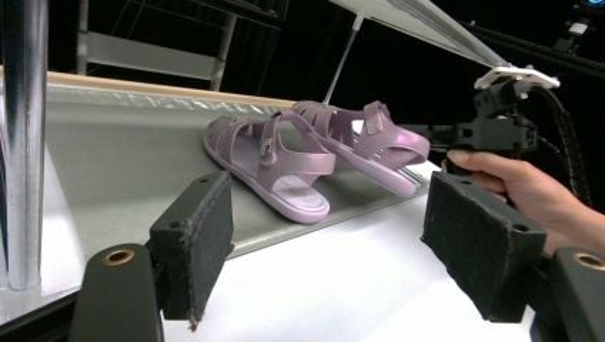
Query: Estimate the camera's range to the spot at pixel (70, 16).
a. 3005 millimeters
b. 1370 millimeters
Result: b
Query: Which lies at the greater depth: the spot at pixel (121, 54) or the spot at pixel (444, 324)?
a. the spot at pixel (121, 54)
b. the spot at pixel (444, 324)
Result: a
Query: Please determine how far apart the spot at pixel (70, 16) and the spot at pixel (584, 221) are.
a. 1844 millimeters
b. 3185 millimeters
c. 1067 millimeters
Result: a
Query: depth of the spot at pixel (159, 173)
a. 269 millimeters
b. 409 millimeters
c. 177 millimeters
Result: a
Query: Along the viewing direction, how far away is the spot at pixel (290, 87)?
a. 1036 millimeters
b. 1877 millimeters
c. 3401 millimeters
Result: b
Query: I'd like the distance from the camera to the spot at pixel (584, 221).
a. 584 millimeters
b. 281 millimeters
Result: b
